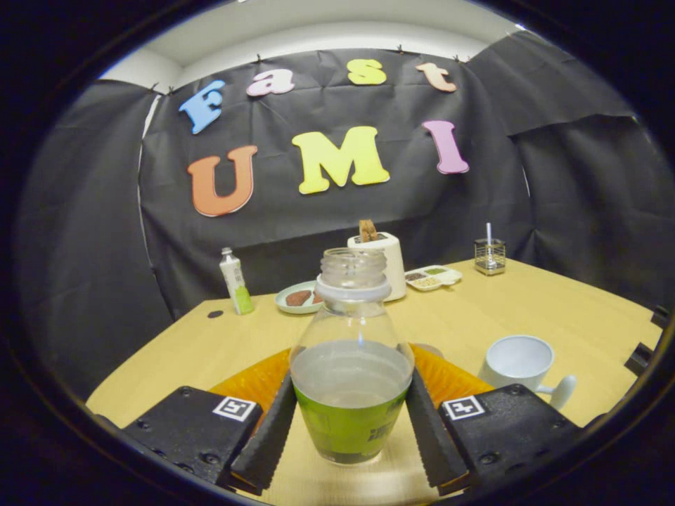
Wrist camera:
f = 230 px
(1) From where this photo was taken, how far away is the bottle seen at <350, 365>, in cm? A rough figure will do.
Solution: about 9 centimetres
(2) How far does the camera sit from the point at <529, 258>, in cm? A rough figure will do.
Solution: about 81 centimetres
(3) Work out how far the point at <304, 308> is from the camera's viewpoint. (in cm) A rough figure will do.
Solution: about 56 centimetres
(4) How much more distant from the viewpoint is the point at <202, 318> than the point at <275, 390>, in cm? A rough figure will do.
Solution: about 52 centimetres
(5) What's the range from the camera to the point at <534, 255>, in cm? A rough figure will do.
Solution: about 80 centimetres
